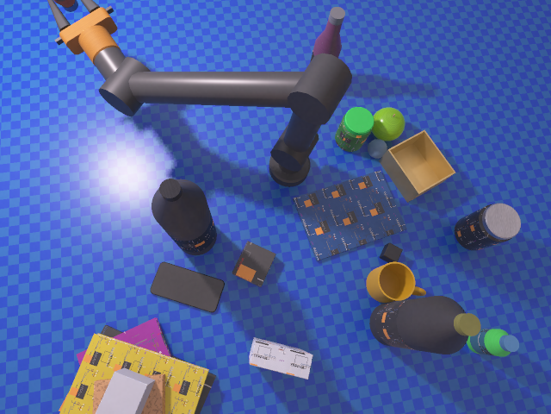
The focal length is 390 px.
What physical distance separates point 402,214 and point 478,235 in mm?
163

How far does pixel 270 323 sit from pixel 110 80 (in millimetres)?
556

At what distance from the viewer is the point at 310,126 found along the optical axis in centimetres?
65.1

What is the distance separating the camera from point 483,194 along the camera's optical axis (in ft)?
3.05

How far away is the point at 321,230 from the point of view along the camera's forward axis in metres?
0.86

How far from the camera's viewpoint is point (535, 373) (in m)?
0.82

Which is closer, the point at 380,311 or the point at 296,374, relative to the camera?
the point at 296,374

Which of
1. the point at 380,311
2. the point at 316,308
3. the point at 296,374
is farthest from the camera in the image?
the point at 316,308

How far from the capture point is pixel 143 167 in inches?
34.94

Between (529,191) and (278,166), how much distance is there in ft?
2.02

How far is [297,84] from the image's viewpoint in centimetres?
56.9

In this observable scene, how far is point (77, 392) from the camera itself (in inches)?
27.67

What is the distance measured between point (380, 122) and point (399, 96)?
152mm

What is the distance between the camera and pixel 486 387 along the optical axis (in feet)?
2.63

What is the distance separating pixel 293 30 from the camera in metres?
1.03

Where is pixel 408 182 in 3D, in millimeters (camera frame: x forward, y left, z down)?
(863, -297, -55)

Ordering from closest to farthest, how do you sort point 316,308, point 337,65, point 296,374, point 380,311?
point 337,65
point 296,374
point 380,311
point 316,308

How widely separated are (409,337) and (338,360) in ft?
0.70

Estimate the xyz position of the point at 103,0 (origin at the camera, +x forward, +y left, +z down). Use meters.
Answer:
(1.012, 0.449, -0.539)

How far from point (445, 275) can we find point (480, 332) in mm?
133

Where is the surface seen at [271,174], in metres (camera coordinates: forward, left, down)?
(0.887, 0.009, -0.074)

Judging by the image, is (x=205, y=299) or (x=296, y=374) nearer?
(x=296, y=374)
